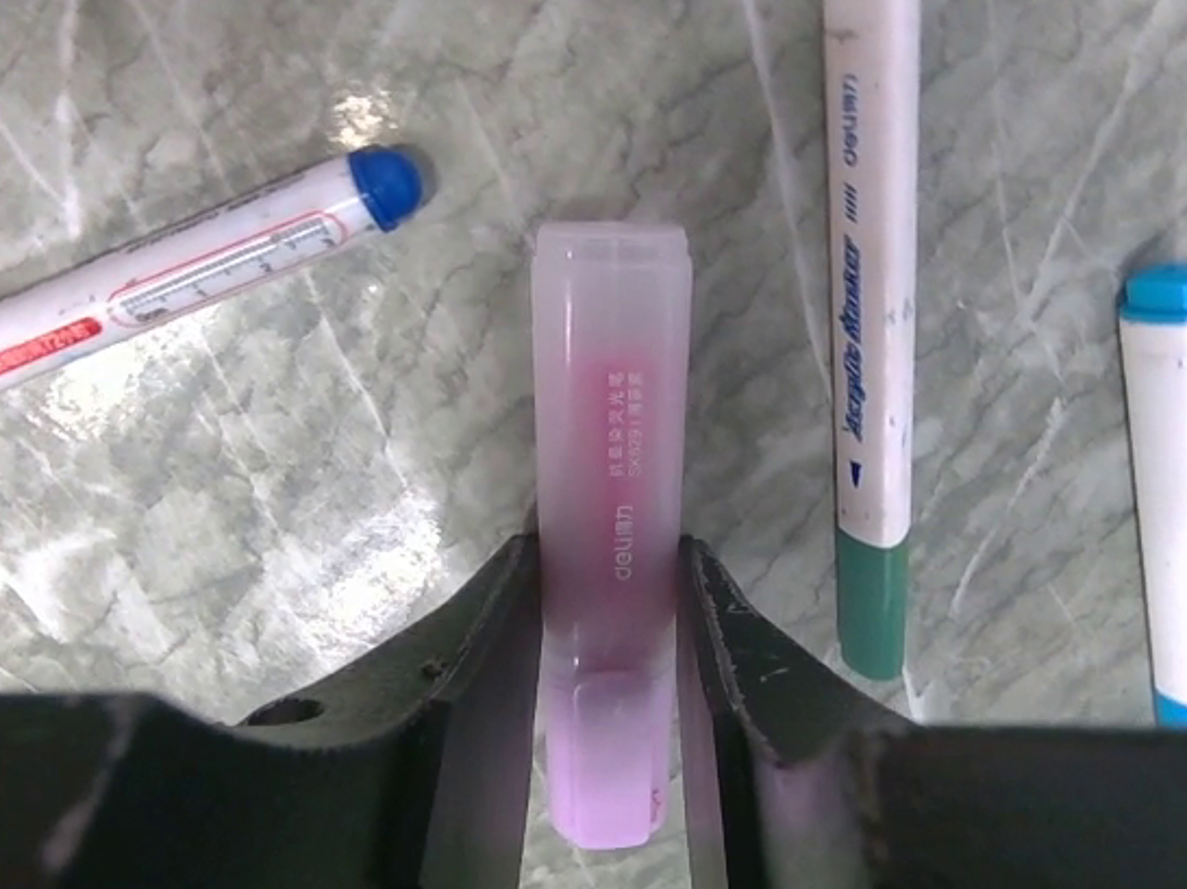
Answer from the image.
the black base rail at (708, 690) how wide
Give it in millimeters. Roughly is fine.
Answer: can't see any black base rail
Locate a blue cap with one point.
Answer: (388, 188)
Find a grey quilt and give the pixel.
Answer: not visible
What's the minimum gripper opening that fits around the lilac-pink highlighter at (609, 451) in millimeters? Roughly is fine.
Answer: 23
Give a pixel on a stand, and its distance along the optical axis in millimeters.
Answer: not found
